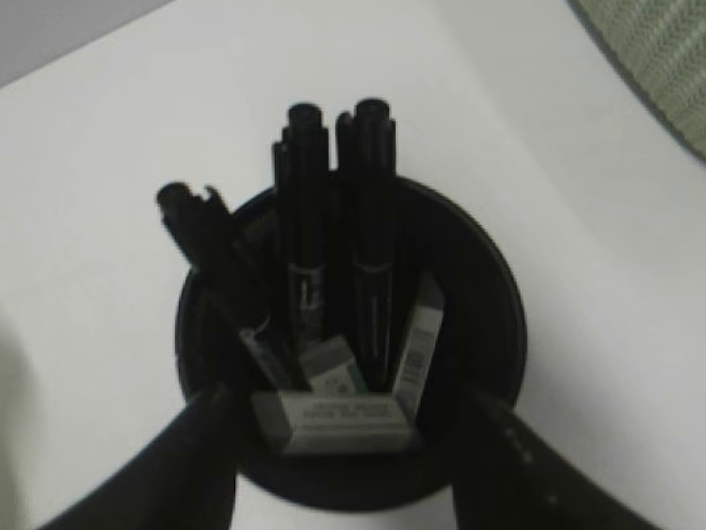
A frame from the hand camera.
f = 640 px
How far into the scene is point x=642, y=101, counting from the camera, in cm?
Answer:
28.6cm or so.
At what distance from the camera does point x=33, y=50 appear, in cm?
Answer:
The camera is 31.6cm from point x=33, y=50.
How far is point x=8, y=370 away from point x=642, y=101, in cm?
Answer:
~29.1cm
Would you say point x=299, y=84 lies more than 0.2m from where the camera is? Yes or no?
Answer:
Yes.
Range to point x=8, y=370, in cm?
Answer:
About 26.4cm from the camera.
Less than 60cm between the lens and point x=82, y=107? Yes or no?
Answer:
Yes.
